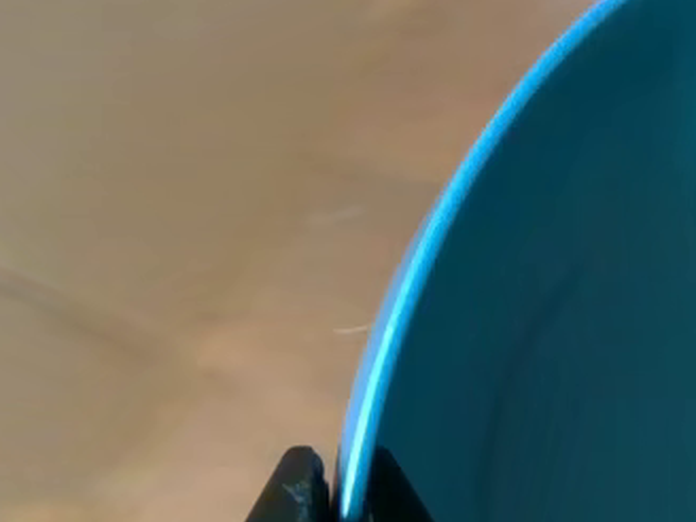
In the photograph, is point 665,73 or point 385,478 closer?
point 385,478

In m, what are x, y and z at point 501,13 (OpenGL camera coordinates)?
(0.134, 0.217, -0.598)

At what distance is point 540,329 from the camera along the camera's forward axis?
119 mm

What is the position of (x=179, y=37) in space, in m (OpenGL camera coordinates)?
(-0.146, 0.193, -0.585)

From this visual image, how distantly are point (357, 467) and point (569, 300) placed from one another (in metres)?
0.056

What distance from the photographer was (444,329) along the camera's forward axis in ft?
0.353

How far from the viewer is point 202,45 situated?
0.599m

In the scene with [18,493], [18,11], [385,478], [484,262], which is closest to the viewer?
[385,478]

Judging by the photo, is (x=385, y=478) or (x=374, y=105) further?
(x=374, y=105)

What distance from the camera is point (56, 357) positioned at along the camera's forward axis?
1.960 feet

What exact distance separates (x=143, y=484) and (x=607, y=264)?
23.55 inches

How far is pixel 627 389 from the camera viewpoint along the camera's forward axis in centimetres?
12.4

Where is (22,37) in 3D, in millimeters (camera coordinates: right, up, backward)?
(-248, 170, -512)

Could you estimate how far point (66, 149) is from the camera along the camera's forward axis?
555mm

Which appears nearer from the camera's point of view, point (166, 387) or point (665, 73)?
point (665, 73)

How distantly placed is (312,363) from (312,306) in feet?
0.178

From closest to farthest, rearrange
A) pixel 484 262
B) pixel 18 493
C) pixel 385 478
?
pixel 385 478 < pixel 484 262 < pixel 18 493

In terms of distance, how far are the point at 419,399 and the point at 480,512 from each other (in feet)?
0.079

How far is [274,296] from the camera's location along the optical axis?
0.632 metres

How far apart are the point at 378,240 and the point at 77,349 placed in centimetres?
28.2

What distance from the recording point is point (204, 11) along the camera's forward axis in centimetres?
59.2

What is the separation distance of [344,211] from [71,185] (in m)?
0.234

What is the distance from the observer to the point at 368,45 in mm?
702
